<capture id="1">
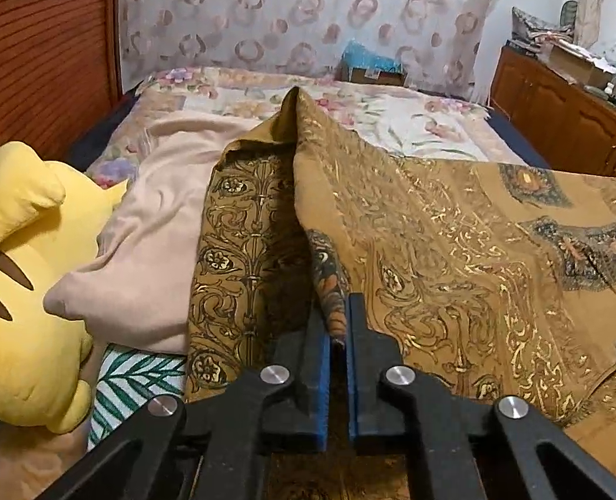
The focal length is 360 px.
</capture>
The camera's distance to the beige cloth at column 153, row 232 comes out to 9.1 inches.
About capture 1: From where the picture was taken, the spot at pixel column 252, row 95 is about 44.1 inches away.
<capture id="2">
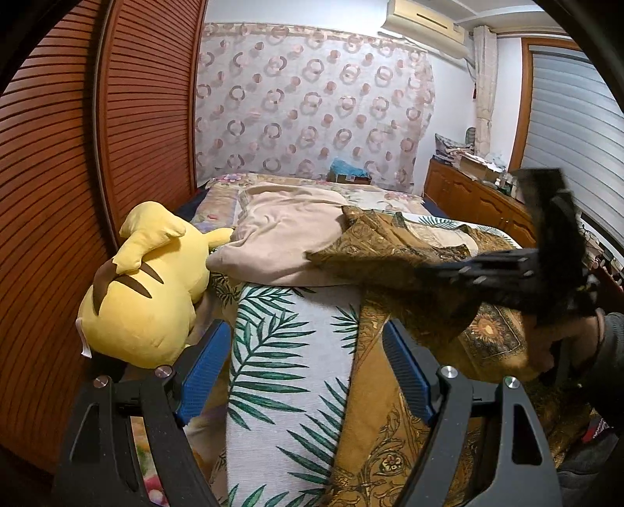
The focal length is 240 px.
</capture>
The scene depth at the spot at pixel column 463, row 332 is 8.8 inches.
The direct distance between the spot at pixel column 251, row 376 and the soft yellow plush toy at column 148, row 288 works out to 12.0 inches.
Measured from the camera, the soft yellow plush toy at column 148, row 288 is 14.1 inches away.
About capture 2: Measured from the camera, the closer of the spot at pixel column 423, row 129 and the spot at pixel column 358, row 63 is the spot at pixel column 358, row 63.
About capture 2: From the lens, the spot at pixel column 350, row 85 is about 64.2 inches away.
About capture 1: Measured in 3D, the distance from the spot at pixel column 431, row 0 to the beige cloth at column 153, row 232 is 82.1 inches.
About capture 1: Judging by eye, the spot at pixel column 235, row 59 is 70.1 inches from the camera.
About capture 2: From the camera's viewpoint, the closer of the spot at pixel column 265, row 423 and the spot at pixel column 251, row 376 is the spot at pixel column 265, row 423.
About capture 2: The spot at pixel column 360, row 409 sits 6.1 inches from the camera.
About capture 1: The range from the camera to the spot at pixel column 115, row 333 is 7.3 inches.
